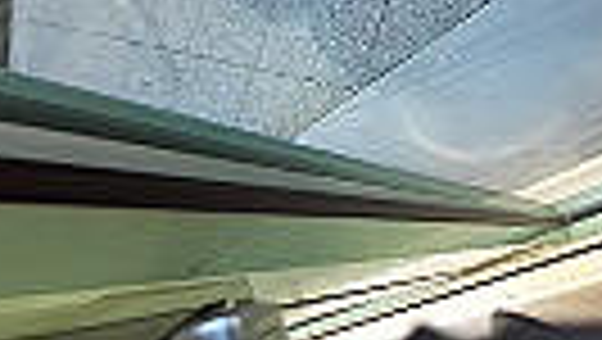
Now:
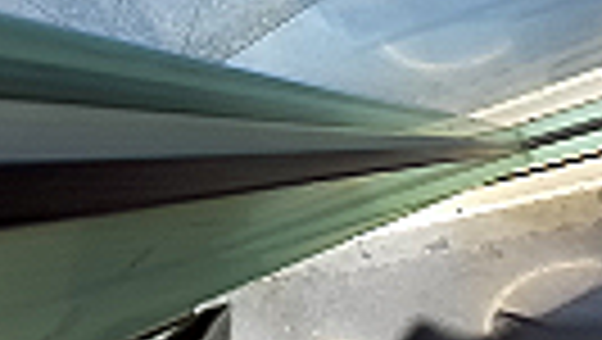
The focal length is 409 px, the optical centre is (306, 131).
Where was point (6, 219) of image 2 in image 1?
on the gripper
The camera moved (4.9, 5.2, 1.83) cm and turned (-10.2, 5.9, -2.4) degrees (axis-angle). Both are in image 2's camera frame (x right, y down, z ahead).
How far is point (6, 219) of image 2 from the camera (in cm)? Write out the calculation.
Match in image 1: it moves with the camera, so can't triangulate
Depth by eye: about 11.4 cm
